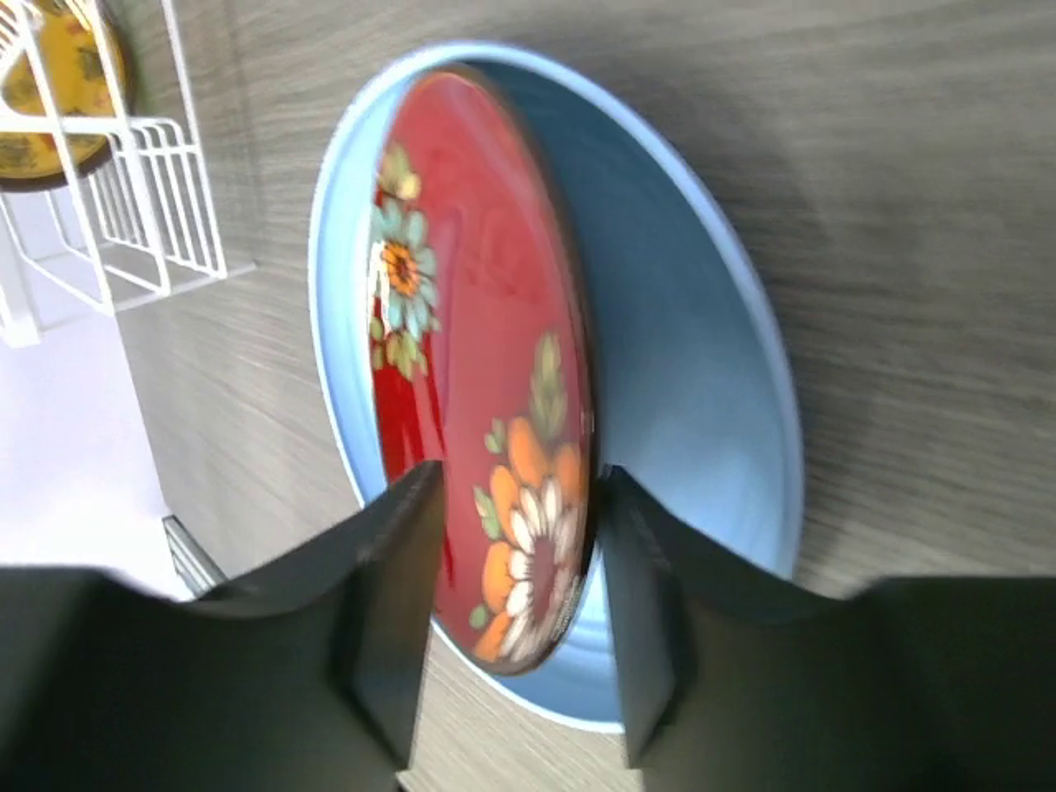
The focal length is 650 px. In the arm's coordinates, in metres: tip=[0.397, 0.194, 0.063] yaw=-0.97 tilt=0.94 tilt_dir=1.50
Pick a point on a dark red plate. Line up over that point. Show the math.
Dark red plate: at (479, 337)
Where the gripper would land: (629, 428)
Gap right in the picture: about -0.031 m
Gap up in the picture: about 0.024 m
Picture right, in the arm's axes = (cos(yaw), sin(yaw)) = (cos(-0.97), sin(-0.97)) = (0.565, -0.825)
Picture up, in the arm's axes = (-sin(yaw), cos(yaw)) = (0.825, 0.565)
Move = gap right * picture right + gap up * picture up = -0.031 * (0.565, -0.825) + 0.024 * (0.825, 0.565) = (0.002, 0.039) m
Target = tip + move = (0.397, 0.194) + (0.002, 0.039) = (0.399, 0.233) m
Distance to move = sqrt(0.002^2 + 0.039^2) = 0.039 m
Lined up before moving (within 0.02 m)? 0.039 >= 0.02, so no
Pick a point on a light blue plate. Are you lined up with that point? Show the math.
Light blue plate: at (698, 416)
Where the gripper would land: (629, 428)
Gap right in the picture: about 0.021 m
Gap up in the picture: about 0.009 m
Picture right, in the arm's axes = (cos(yaw), sin(yaw)) = (cos(-0.97), sin(-0.97)) = (0.565, -0.825)
Picture up, in the arm's axes = (-sin(yaw), cos(yaw)) = (0.825, 0.565)
Move = gap right * picture right + gap up * picture up = 0.021 * (0.565, -0.825) + 0.009 * (0.825, 0.565) = (0.019, -0.012) m
Target = tip + move = (0.397, 0.194) + (0.019, -0.012) = (0.416, 0.182) m
Distance to move = sqrt(0.019^2 + (-0.012)^2) = 0.022 m
Lined up (within 0.02 m)? 0.022 >= 0.02, so no
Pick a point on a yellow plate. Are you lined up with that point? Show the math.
Yellow plate: at (30, 165)
Where the gripper would land: (629, 428)
Gap right in the picture: about -0.427 m
Gap up in the picture: about 0.063 m
Picture right, in the arm's axes = (cos(yaw), sin(yaw)) = (cos(-0.97), sin(-0.97)) = (0.565, -0.825)
Picture up, in the arm's axes = (-sin(yaw), cos(yaw)) = (0.825, 0.565)
Move = gap right * picture right + gap up * picture up = -0.427 * (0.565, -0.825) + 0.063 * (0.825, 0.565) = (-0.189, 0.388) m
Target = tip + move = (0.397, 0.194) + (-0.189, 0.388) = (0.208, 0.582) m
Distance to move = sqrt((-0.189)^2 + 0.388^2) = 0.432 m
Lined up (within 0.02 m)? 0.432 >= 0.02, so no
